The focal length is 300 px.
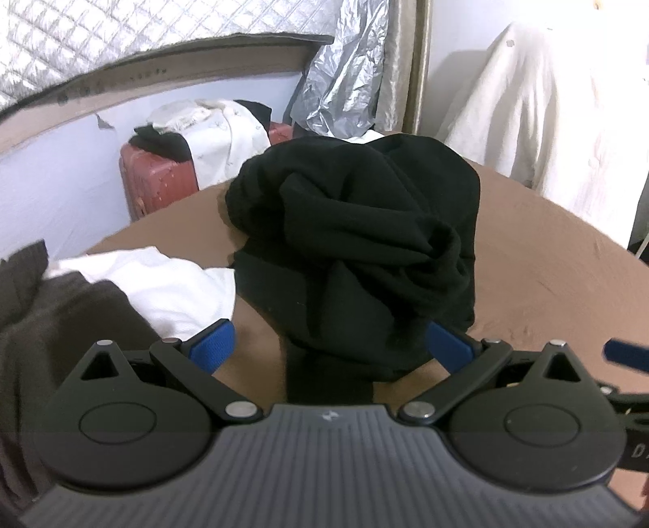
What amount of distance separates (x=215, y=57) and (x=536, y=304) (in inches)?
41.82

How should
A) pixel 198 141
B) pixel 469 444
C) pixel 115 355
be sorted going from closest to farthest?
1. pixel 469 444
2. pixel 115 355
3. pixel 198 141

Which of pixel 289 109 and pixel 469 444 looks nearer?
pixel 469 444

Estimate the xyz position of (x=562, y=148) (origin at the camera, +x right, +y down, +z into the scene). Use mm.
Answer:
(790, -398, 745)

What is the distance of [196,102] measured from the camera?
0.66 meters

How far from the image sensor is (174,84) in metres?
0.69

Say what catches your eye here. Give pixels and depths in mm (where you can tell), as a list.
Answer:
- brown table (547, 276): 543 mm
- cream cloth (547, 101): 720 mm
- crumpled black garment (357, 243): 356 mm
- red suitcase (158, 178): 562 mm
- dark brown garment (61, 325)
- white garment (162, 284): 359 mm

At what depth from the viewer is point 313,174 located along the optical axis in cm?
41.4

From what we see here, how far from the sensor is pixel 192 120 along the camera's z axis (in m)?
0.61

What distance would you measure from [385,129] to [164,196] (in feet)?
3.39

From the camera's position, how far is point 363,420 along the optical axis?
60 mm

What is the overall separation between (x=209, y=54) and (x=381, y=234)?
0.83m

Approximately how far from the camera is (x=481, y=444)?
48mm

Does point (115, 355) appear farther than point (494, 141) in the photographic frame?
No

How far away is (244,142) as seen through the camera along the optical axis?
66.3 centimetres

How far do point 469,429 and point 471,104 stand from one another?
1151 millimetres

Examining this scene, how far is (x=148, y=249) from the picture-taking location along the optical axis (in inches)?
15.40

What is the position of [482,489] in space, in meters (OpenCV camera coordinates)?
(0.027, 0.040, 0.038)
